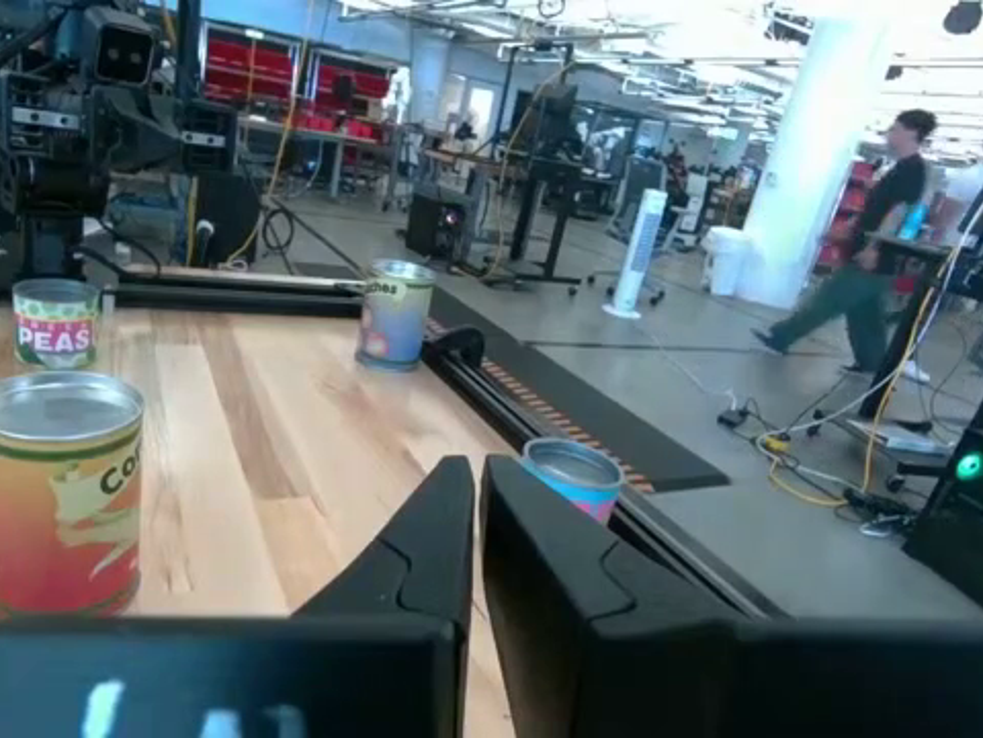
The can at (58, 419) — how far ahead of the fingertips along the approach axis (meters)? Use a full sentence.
For the fingertips to be even with the can at (58, 419), the arm must advance 0.152m.
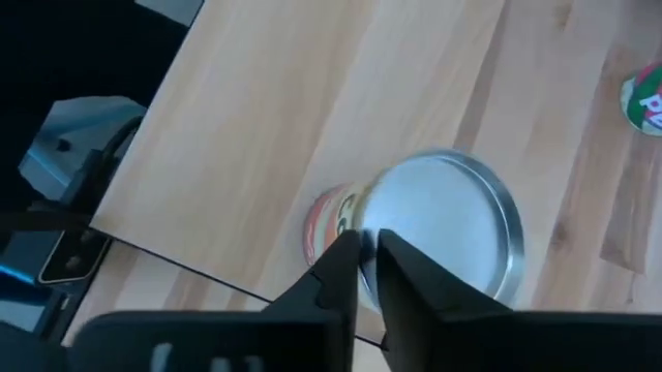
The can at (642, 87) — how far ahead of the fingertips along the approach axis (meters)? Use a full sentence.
For the fingertips to be even with the can at (642, 87), the arm must advance 0.190m.
